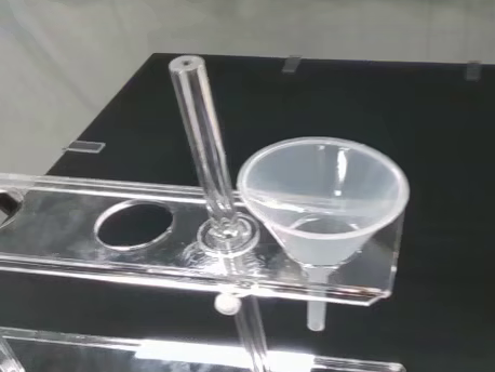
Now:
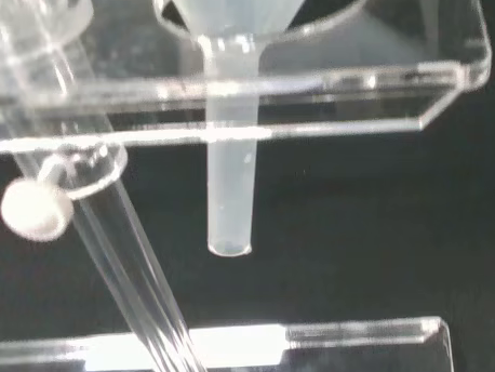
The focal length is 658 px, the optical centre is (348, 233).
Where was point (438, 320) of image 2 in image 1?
[400, 365]
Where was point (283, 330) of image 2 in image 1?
[313, 358]
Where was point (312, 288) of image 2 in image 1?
[334, 335]
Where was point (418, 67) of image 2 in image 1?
[366, 288]
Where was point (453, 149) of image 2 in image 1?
[435, 258]
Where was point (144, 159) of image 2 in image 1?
hidden
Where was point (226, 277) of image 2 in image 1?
[286, 320]
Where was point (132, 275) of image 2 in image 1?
[250, 326]
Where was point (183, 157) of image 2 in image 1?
hidden
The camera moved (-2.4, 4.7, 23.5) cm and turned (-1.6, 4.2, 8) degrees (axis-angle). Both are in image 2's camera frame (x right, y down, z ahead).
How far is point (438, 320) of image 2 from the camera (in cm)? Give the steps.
In image 1: (400, 365)
Lens distortion: small
Without the rotation = (400, 365) rotated by (1.6, -4.2, -8) degrees = (368, 340)
Disparity in x = 368 − 438 = -70 px
Pixels from centre = 368 − 348 = 20 px
Depth = (focal length × move right − pixels from centre × move ahead) ÷ disparity = (658 × (-2.4) − 20 × 23.5) ÷ (-70) = (-1579.2 − 470) ÷ (-70) = -2049.2 ÷ (-70) = 29.3 cm
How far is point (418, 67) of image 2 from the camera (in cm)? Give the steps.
In image 1: (366, 288)
Lens distortion: small
Without the rotation = (366, 288) rotated by (1.6, -4.2, -8) degrees = (324, 270)
Disparity in y = 270 − 67 = 203 px
Pixels from centre = 270 − 233 = 37 px
Depth = (focal length × move down − pixels from centre × move ahead) ÷ disparity = (658 × 4.7 − 37 × 23.5) ÷ 203 = (3092.6 − 869.5) ÷ 203 = 2223.1 ÷ 203 = 11.0 cm
